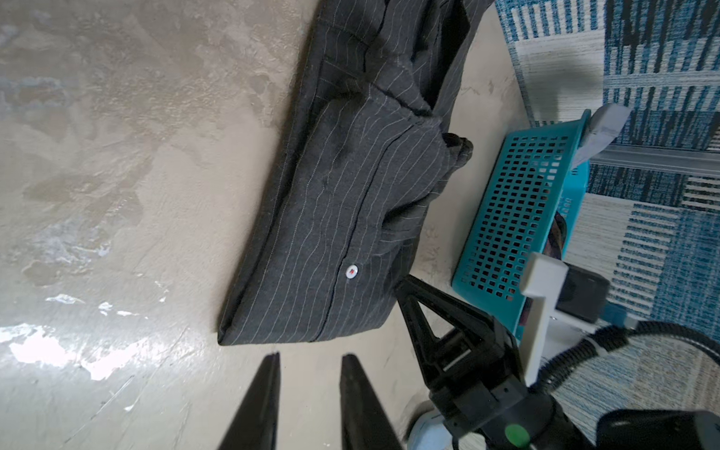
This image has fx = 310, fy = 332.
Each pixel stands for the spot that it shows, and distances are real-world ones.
Prompt: What is the Euclidean distance between the spot at (254, 111) and the spot at (554, 318)?
Response: approx 25.8 centimeters

Prompt: What is the Euclidean distance between the shirt at (355, 178) and the spot at (310, 377)?
Response: approx 20.0 centimeters

Prompt: What is the Euclidean distance between the spot at (611, 369) and the spot at (254, 243)?
Response: approx 75.2 centimeters

